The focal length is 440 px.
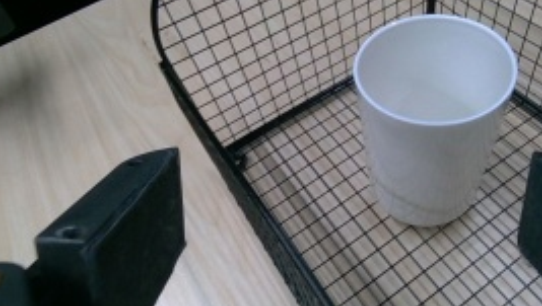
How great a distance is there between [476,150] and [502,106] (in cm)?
2.4

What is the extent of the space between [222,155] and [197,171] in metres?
0.136

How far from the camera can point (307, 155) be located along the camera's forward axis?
319 millimetres

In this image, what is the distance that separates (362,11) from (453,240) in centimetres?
24.0

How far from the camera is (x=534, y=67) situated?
28.9 centimetres

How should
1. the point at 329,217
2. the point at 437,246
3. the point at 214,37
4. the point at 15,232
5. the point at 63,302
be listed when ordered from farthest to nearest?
the point at 214,37 → the point at 15,232 → the point at 329,217 → the point at 437,246 → the point at 63,302

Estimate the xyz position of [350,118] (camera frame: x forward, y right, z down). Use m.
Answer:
(0.330, 0.060, -0.026)

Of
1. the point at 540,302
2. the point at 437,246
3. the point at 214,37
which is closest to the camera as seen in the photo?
the point at 540,302

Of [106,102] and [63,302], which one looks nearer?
[63,302]

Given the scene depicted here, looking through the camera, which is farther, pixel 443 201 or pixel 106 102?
pixel 106 102

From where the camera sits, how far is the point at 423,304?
23.9 centimetres

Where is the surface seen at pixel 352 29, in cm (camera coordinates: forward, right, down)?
(39.3, 7.4, -11.3)

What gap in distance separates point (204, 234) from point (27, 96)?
251 mm

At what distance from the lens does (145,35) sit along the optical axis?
0.455m

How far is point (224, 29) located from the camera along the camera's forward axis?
434 mm

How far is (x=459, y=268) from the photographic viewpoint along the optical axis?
0.246 meters

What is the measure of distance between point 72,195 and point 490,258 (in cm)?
29.4

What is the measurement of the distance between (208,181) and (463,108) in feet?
0.594

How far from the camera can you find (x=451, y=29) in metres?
0.217

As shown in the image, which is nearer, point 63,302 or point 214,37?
point 63,302

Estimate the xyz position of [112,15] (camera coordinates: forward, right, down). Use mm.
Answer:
(490, -171, -150)

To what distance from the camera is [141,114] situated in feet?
1.261

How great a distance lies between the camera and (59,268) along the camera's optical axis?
0.064 m
